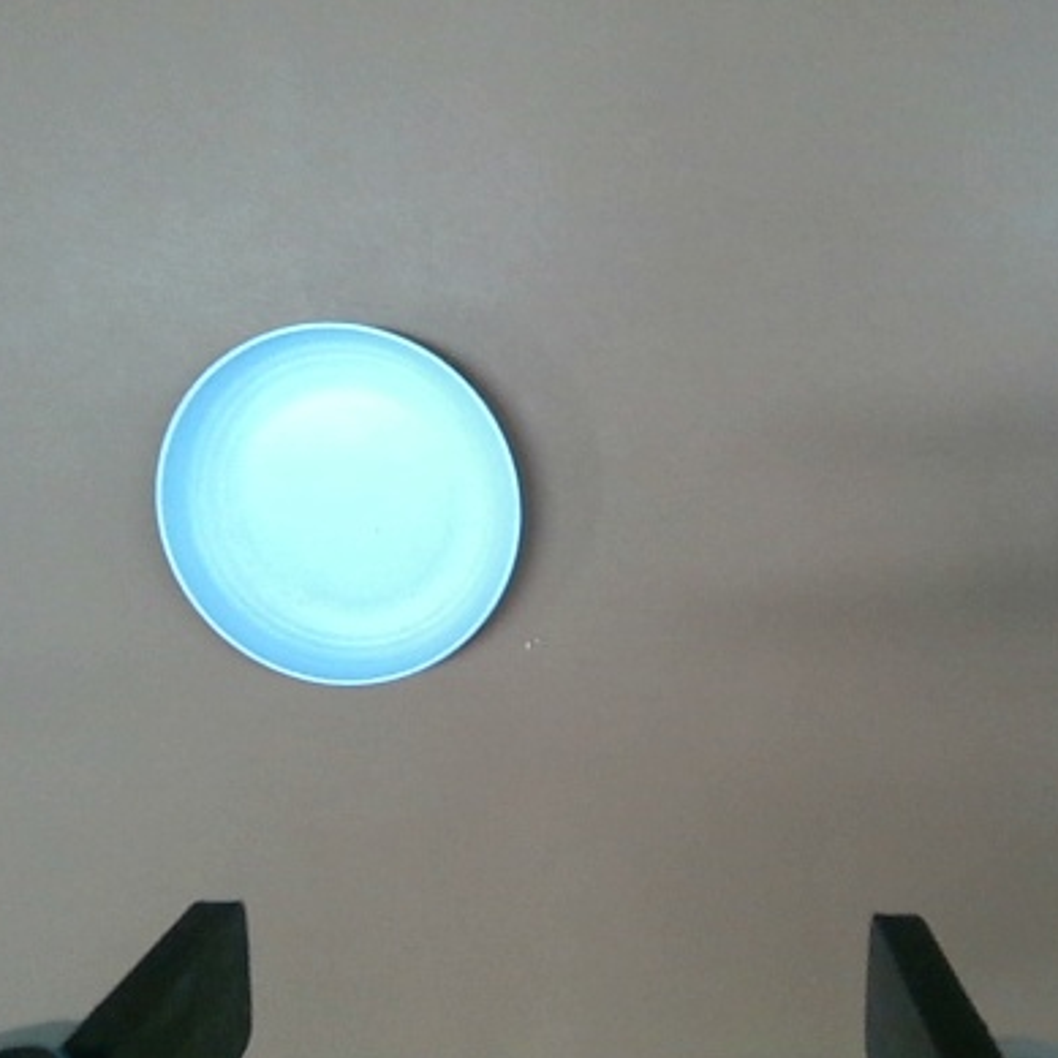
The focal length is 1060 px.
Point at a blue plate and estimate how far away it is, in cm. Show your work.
Location: (335, 469)
Edges: (159, 504), (518, 504)
Size in the image = 518 − 159 = 359 px
Physical size ≈ 19.8 cm
Distance = focal length × physical size ÷ size in the image = 1060 × 19.8 ÷ 359 = 58.5 cm
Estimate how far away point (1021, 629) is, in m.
0.61
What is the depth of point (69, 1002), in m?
0.67
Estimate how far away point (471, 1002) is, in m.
0.67
